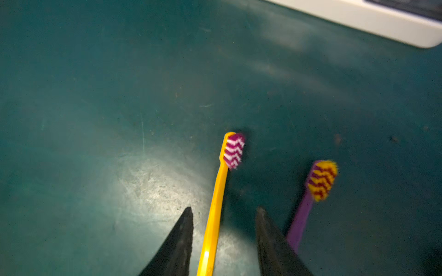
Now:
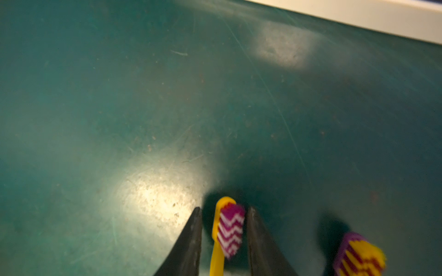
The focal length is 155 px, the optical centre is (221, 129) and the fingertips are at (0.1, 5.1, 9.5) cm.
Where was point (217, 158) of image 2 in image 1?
[226, 105]
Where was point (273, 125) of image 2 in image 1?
[269, 85]
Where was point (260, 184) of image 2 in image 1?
[257, 125]
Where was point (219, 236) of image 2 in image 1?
[225, 154]
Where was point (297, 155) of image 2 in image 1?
[284, 107]
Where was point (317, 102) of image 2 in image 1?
[302, 73]
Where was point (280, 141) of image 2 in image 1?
[273, 96]
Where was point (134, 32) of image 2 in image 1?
[172, 11]
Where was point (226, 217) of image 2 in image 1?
[232, 140]
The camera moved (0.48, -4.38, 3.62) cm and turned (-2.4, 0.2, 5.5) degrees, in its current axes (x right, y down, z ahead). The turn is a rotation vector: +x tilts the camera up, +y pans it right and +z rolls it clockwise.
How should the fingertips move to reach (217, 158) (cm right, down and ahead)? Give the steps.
Match in image 1: (226, 105)
Lens distortion: small
With the camera's turn undone = (226, 105) rotated by (2.4, -0.2, -5.5) degrees = (223, 98)
Disparity in y = 98 − 158 = -60 px
Pixels from centre = 98 − 129 = -31 px
Depth = (focal length × move down − pixels from centre × move ahead) / disparity = (155 × (-4.38) − (-31) × 3.62) / (-60) = (-678.9 − (-112.22)) / (-60) = -566.68 / (-60) = 9.4 cm
Right of the camera = (x − centre x) × depth / focal length = (217 − 221) × 9.4 / 155 = -0.2 cm
Down from the camera = (y − centre y) × depth / focal length = (158 − 129) × 9.4 / 155 = 1.8 cm
From the fingertips = (right, down, depth) − fingertips = (-0.2, 1.8, 9.4) − (0.1, 5.1, 9.5) = (-0.3, -3.3, -0.1) cm
Between the fingers? no
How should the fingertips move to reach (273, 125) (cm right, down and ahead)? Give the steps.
Match in image 1: (269, 85)
Lens distortion: small, but non-square pixels can throw off triangulation
Depth ≈ 10.0 cm
Right of the camera = (x − centre x) × depth / focal length = (273 − 221) × 10.0 / 155 = 3.4 cm
Down from the camera = (y − centre y) × depth / focal length = (125 − 129) × 10.0 / 155 = -0.3 cm
From the fingertips = (right, down, depth) − fingertips = (3.4, -0.3, 10.0) − (0.1, 5.1, 9.5) = (3.3, -5.4, 0.5) cm
Between the fingers? no
